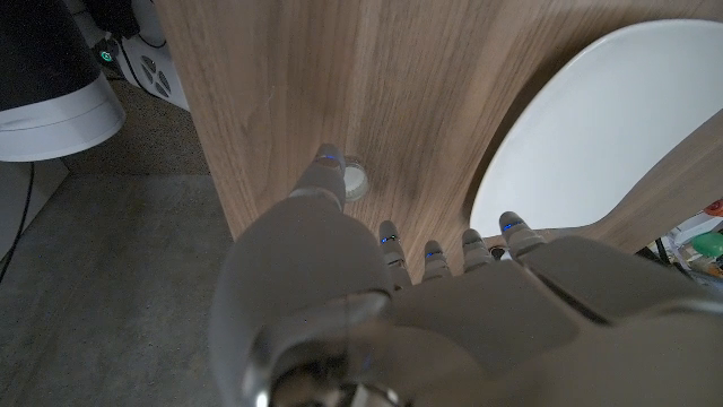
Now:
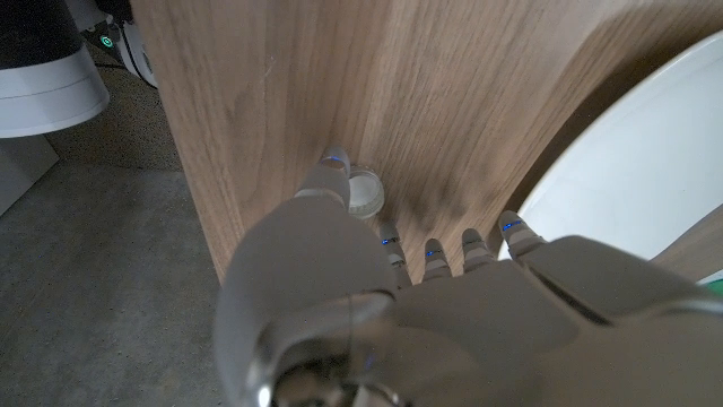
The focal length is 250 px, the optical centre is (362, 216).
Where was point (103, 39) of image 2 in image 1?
[102, 54]
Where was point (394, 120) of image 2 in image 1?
[370, 121]
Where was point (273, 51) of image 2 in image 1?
[274, 82]
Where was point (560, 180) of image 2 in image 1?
[510, 156]
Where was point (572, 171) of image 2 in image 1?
[518, 148]
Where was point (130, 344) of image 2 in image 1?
[158, 335]
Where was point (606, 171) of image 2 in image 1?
[548, 145]
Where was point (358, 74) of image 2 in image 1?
[338, 91]
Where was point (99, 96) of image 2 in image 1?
[118, 115]
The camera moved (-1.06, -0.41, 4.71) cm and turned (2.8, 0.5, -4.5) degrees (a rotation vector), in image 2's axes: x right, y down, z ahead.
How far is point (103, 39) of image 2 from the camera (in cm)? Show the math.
Same point in image 1: (102, 54)
Lens distortion: small, but non-square pixels can throw off triangulation
Estimated depth: about 61.1 cm
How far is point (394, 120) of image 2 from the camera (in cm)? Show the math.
Same point in image 1: (370, 121)
Lens distortion: small, but non-square pixels can throw off triangulation
Estimated depth: about 15.2 cm
